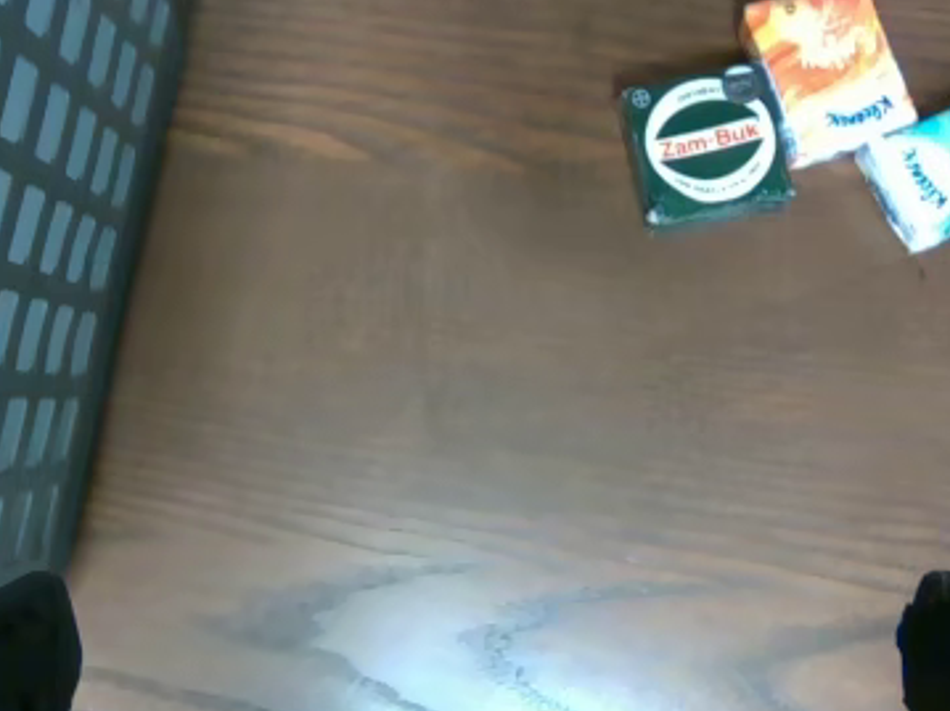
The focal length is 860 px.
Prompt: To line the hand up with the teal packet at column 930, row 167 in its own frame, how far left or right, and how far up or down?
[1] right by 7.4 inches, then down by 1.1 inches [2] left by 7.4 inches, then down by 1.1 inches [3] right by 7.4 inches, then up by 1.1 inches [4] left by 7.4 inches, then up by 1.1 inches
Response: [1]

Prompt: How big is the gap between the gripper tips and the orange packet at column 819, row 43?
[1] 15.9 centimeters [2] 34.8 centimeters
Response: [2]

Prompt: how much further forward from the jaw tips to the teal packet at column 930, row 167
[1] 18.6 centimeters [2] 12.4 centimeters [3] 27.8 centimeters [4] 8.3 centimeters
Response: [3]

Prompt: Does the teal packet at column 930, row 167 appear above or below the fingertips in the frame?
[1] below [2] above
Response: [2]

